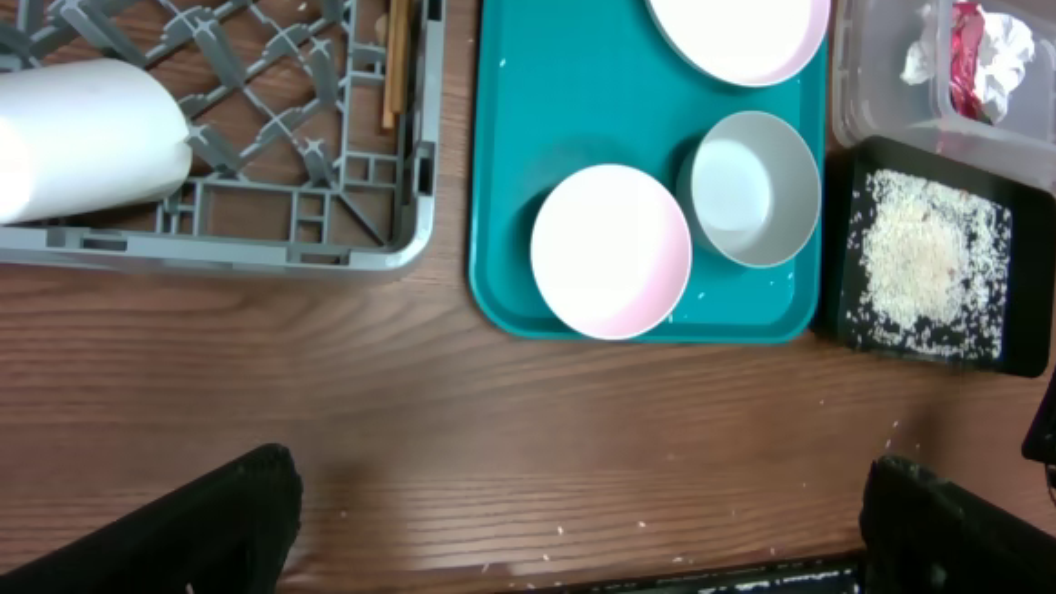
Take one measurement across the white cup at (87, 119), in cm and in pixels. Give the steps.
Real size ~ 7.1 cm
Edge pixels: (79, 61), (100, 209)
Size in the image = sqrt((100 - 79)**2 + (209 - 61)**2) = 149 px
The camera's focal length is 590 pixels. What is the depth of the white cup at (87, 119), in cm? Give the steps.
Distance = focal length * real size / size in the image = 590 * 7.1 / 149 = 28.1 cm
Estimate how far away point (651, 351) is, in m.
0.471
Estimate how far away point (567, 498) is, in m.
0.443
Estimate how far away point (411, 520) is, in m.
0.404
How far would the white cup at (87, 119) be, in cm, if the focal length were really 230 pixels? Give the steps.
Distance = focal length * real size / size in the image = 230 * 7.1 / 149 = 11.0 cm
